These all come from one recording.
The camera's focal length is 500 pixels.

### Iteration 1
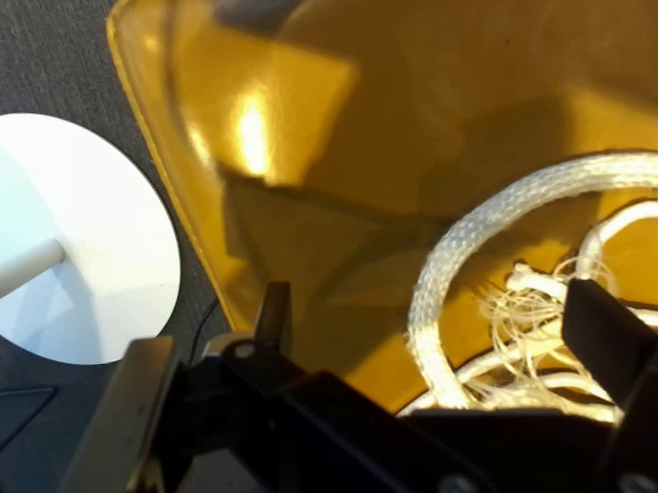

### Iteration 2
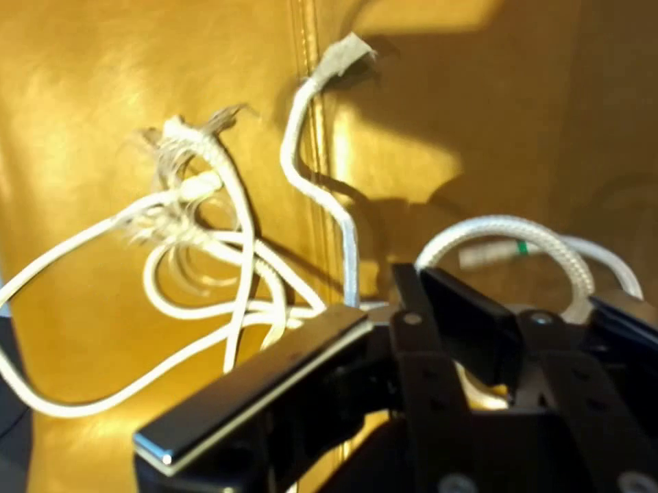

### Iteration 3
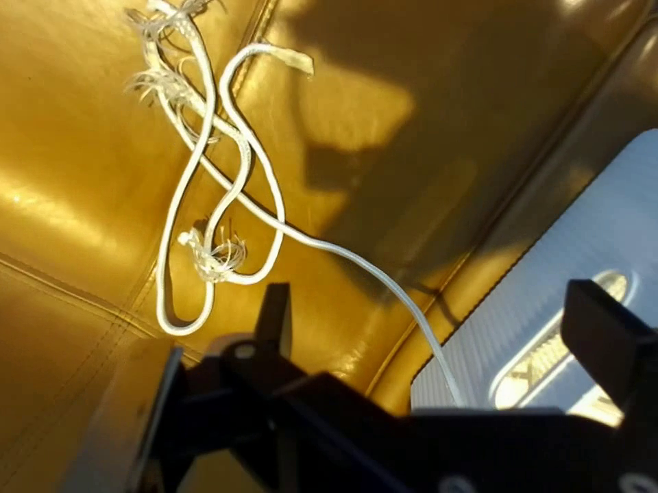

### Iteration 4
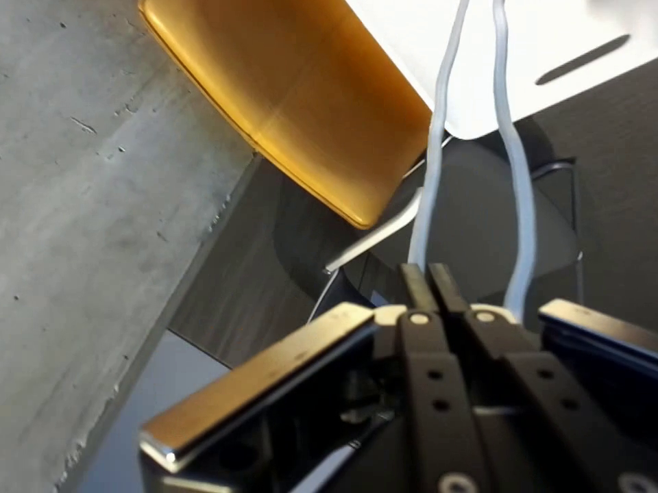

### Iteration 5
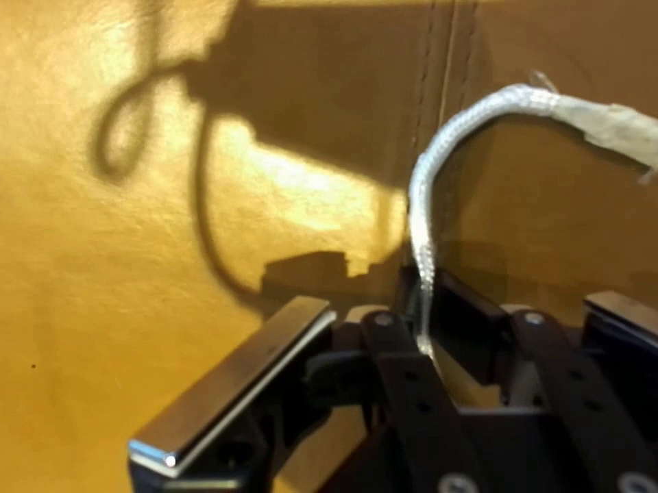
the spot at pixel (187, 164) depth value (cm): 16.3
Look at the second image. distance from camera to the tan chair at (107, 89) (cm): 29.2
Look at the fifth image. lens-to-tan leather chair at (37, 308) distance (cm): 18.1
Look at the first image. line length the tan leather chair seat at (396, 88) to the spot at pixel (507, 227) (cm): 7.7
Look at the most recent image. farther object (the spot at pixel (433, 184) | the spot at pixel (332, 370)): spot at pixel (433, 184)
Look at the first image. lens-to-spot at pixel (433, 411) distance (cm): 10.0
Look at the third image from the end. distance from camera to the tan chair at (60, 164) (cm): 39.0
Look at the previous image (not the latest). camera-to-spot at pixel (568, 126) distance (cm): 147.8
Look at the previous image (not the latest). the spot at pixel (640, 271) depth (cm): 184.3
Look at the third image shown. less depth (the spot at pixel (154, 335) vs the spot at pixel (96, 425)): spot at pixel (96, 425)
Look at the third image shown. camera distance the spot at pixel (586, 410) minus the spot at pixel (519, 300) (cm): -10.5
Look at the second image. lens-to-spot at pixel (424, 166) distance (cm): 26.2
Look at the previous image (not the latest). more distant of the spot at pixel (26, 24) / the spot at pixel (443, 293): spot at pixel (26, 24)
